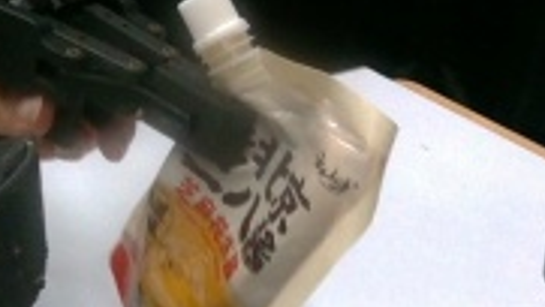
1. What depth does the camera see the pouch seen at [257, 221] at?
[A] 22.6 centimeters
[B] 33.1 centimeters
A
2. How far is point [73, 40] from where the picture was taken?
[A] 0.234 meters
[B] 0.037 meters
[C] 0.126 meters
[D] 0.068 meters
A
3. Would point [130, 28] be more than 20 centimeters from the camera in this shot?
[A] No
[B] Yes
B
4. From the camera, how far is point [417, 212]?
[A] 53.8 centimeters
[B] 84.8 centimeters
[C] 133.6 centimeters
A
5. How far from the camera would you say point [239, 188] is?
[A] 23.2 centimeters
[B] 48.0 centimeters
A
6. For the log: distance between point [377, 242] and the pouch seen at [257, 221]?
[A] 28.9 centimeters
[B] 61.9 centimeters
A
